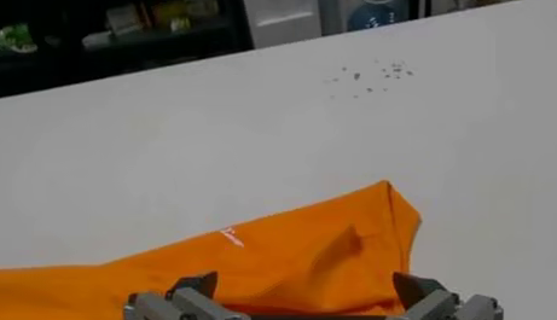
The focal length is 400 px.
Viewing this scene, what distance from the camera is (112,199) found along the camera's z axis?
448mm

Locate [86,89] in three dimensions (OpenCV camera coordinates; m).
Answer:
(-0.331, -0.120, 0.694)

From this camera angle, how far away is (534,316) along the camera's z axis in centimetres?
25.8

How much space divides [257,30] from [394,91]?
130.0cm

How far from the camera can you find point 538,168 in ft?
1.179

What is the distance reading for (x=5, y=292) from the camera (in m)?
0.358

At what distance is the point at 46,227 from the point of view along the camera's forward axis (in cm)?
43.4

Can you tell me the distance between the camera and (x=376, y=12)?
5.714 ft

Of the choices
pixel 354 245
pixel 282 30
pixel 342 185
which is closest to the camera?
pixel 354 245

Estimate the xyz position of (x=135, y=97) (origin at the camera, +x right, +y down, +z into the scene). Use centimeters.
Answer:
(-22.4, -9.8, 63.3)

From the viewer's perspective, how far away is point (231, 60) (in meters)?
0.665

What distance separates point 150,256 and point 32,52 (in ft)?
6.052

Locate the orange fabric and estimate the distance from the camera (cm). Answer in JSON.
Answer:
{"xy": [295, 262], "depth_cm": 31.3}

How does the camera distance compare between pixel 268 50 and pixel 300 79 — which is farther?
pixel 268 50

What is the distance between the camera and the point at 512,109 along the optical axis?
0.431 meters

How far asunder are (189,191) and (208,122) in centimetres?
13.2

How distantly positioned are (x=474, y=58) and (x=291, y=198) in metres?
0.329

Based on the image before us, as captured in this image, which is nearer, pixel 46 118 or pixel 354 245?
pixel 354 245
